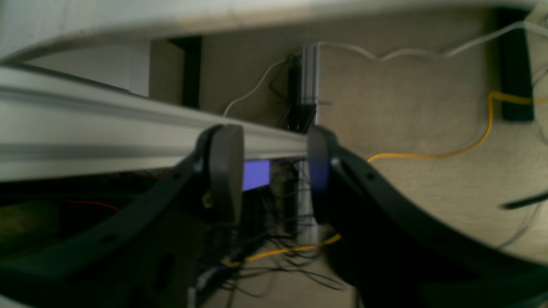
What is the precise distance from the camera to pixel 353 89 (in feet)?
2.482

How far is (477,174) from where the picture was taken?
0.633 meters

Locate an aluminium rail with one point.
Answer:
(107, 128)

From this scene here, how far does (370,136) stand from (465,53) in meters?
0.336

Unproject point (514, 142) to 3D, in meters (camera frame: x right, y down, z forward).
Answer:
(0.629, -0.031, 0.605)

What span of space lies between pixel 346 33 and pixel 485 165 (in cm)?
55.9

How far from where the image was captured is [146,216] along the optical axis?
0.062 meters

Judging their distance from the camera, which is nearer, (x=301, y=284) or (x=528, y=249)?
(x=528, y=249)

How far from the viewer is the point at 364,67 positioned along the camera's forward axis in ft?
2.444

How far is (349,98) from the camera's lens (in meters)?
0.762

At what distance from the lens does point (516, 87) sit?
0.606 m

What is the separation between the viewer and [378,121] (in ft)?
2.387

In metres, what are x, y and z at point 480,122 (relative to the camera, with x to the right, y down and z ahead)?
(0.562, -0.088, 0.634)

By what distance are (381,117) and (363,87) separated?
0.111 metres

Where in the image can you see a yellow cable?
(449, 154)

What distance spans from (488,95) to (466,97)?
0.050 m

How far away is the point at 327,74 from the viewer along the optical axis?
78.6 cm
